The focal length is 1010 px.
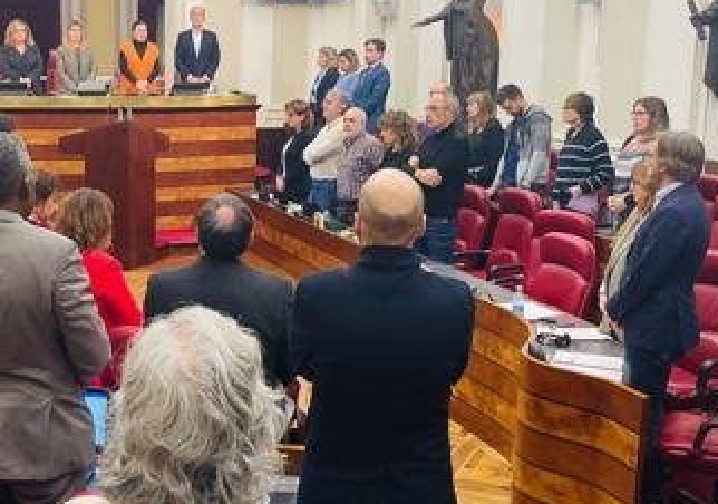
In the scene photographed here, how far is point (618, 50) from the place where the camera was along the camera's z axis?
7.38 m

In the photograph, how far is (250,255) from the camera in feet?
23.9

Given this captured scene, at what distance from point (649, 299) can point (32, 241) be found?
1.95 metres

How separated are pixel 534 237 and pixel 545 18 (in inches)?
136

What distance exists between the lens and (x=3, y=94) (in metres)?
7.90

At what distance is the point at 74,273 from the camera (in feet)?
7.09

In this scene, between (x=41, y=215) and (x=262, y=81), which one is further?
(x=262, y=81)

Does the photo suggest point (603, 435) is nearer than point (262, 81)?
Yes

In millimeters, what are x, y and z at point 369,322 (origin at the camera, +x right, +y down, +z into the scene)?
(17, 143, 2099)

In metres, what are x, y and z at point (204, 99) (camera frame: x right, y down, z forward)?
(-1.26, -1.25, 8.11)

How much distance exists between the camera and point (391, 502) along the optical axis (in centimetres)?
216

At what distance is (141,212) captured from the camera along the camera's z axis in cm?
750

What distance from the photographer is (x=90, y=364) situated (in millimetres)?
2183

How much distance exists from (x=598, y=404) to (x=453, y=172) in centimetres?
235

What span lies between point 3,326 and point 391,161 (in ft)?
13.5

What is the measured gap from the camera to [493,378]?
173 inches

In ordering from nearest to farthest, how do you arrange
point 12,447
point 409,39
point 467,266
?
point 12,447 < point 467,266 < point 409,39

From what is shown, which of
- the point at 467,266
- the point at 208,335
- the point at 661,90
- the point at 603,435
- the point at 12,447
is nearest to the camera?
the point at 208,335

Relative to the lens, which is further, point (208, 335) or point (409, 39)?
point (409, 39)

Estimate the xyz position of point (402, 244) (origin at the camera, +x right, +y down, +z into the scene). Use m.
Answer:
(0.09, -0.02, 2.17)

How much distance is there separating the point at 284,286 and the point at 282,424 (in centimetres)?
130

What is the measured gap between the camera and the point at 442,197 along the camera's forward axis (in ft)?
18.3

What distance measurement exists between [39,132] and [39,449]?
232 inches
